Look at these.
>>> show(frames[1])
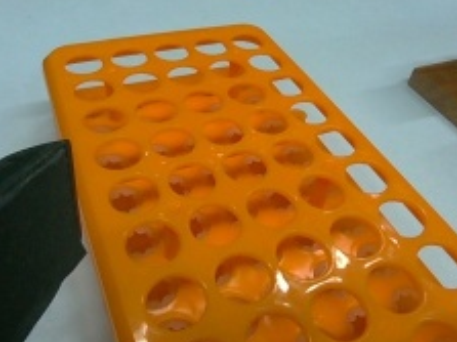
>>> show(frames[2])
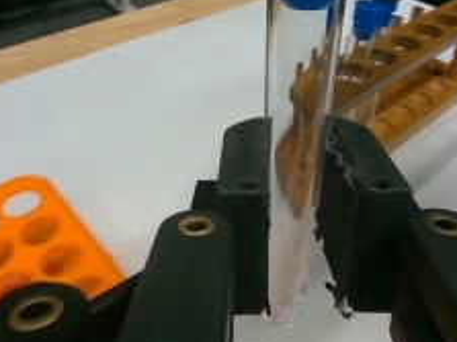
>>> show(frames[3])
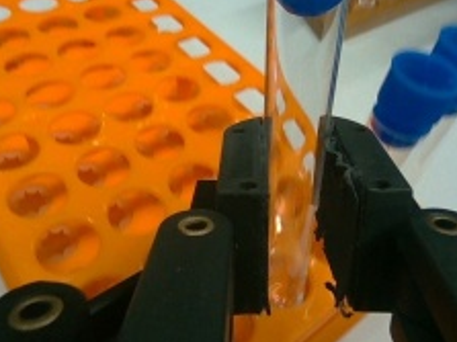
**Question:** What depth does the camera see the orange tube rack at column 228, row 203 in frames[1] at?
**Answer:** That's 16.5 centimeters.

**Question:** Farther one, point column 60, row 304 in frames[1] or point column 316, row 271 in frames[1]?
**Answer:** That would be point column 60, row 304 in frames[1].

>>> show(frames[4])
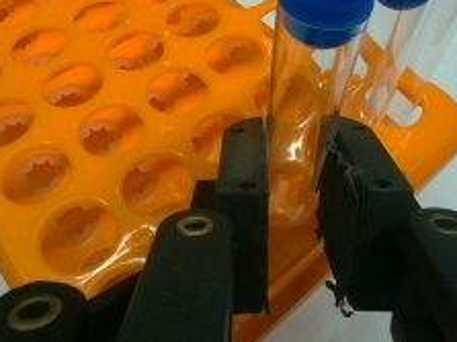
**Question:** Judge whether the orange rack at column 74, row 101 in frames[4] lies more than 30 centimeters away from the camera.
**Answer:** No.

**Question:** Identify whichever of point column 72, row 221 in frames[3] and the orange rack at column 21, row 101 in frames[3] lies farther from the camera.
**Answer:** The farther one is the orange rack at column 21, row 101 in frames[3].

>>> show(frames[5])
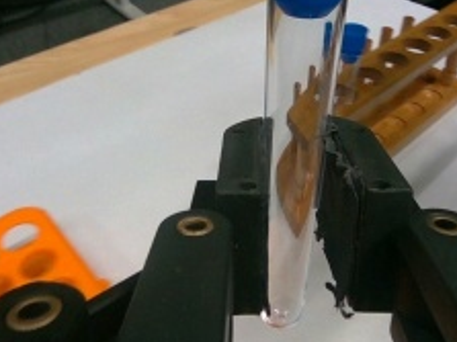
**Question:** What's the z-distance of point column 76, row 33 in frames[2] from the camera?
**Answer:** It's about 50.1 centimeters away.

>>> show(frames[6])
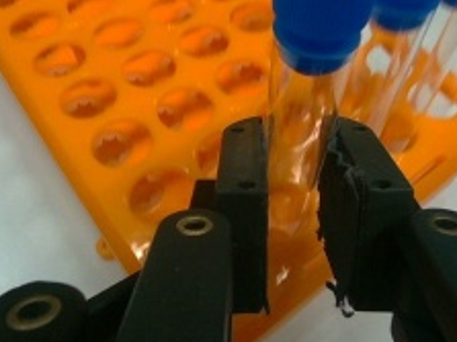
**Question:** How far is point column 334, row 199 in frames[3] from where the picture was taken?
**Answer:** Roughly 8.6 centimeters from the viewpoint.

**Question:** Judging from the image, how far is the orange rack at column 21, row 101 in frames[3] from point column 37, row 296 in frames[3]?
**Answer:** Around 12.8 centimeters.

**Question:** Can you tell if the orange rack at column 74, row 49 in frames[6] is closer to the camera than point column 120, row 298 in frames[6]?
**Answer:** No.

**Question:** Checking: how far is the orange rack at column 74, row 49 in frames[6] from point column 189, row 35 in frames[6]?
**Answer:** Approximately 4.1 centimeters.

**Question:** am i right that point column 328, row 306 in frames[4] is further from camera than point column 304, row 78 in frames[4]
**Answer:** Yes.

